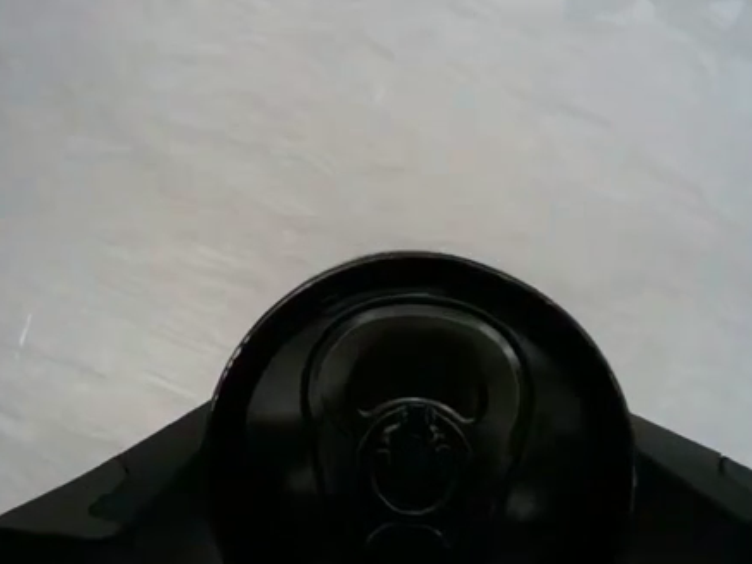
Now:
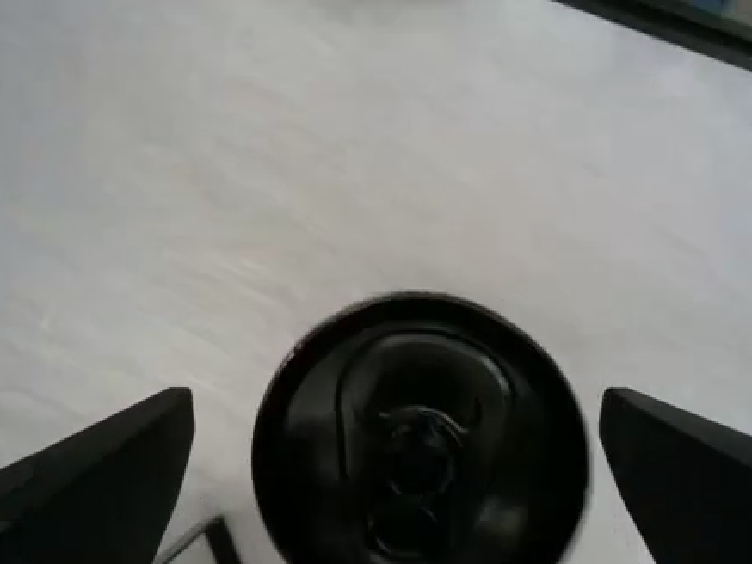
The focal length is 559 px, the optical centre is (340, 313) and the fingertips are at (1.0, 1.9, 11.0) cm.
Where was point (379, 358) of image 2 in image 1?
[352, 340]
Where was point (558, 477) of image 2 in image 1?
[591, 467]
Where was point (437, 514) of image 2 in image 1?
[448, 534]
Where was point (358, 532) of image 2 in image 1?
[348, 562]
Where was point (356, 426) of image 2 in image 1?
[331, 428]
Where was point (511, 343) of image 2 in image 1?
[516, 303]
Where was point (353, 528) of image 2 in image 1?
[341, 558]
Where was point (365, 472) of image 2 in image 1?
[349, 485]
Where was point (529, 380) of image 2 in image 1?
[543, 349]
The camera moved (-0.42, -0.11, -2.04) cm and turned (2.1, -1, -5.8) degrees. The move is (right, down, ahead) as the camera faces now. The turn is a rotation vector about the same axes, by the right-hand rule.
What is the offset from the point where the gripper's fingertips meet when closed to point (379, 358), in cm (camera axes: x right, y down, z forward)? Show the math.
Same point in image 1: (352, 340)
Lens distortion: small
Without the rotation = (352, 340) rotated by (-2.1, 1, 5.8) degrees = (358, 362)
Parallax in x = 358 - 379 = -21 px
Pixels from centre = 358 - 340 = 18 px
Depth = (focal length * move right - pixels from centre * move ahead) / parallax = (559 * (-0.42) - 18 * (-2.04)) / (-21) = (-234.78 - (-36.72)) / (-21) = -198.06 / (-21) = 9.4 cm
Right of the camera = (x - centre x) * depth / focal length = (379 - 340) * 9.4 / 559 = 0.7 cm
Down from the camera = (y - centre y) * depth / focal length = (358 - 313) * 9.4 / 559 = 0.8 cm
Offset = (right, down, depth) - fingertips = (0.7, 0.8, 9.4) - (1.0, 1.9, 11.0) = (-0.3, -1.1, -1.6) cm
If I closed now, would that point be between the fingertips? maybe
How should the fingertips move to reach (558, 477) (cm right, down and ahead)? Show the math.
Same point in image 1: (591, 467)
Lens distortion: small
Without the rotation = (591, 467) rotated by (-2.1, 1, 5.8) degrees = (588, 516)
Parallax in y = 516 - 477 = 39 px
Pixels from centre = 516 - 313 = 203 px
Depth = (focal length * move down - pixels from centre * move ahead) / parallax = (559 * (-0.11) - 203 * (-2.04)) / 39 = (-61.49 - (-414.12)) / 39 = 352.63 / 39 = 9.0 cm
Right of the camera = (x - centre x) * depth / focal length = (558 - 340) * 9.0 / 559 = 3.5 cm
Down from the camera = (y - centre y) * depth / focal length = (477 - 313) * 9.0 / 559 = 2.6 cm
Offset = (right, down, depth) - fingertips = (3.5, 2.6, 9.0) - (1.0, 1.9, 11.0) = (2.5, 0.7, -2.0) cm
If I closed now, would that point be between the fingertips? maybe
